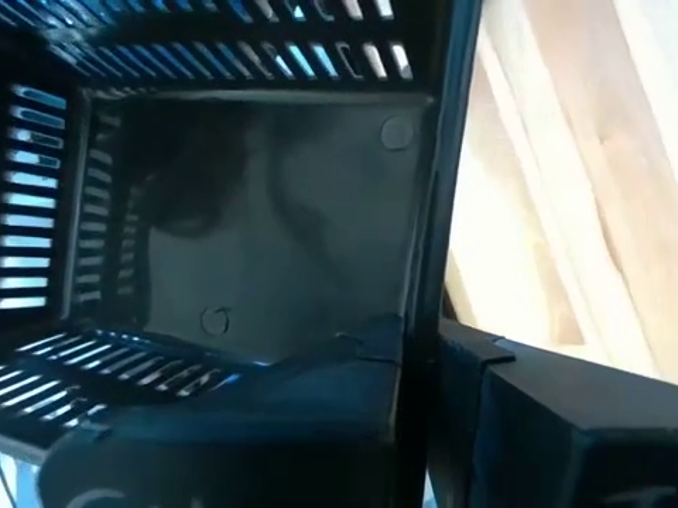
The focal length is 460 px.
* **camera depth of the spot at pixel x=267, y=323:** 8.3 inches
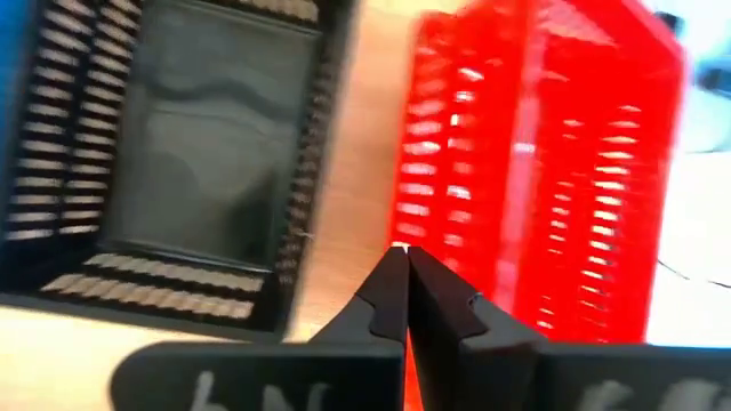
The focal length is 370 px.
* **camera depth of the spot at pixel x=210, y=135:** 7.5 inches
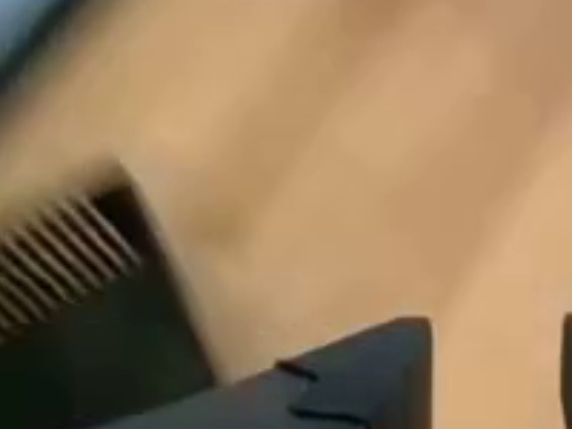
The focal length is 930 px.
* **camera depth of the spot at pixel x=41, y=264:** 15.8 inches
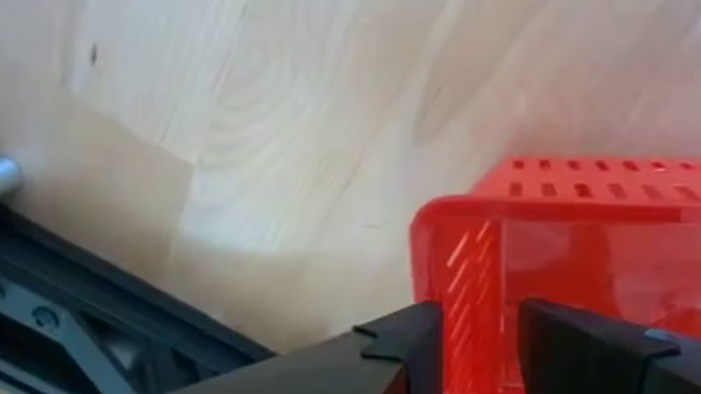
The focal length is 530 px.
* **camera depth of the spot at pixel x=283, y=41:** 6.2 inches
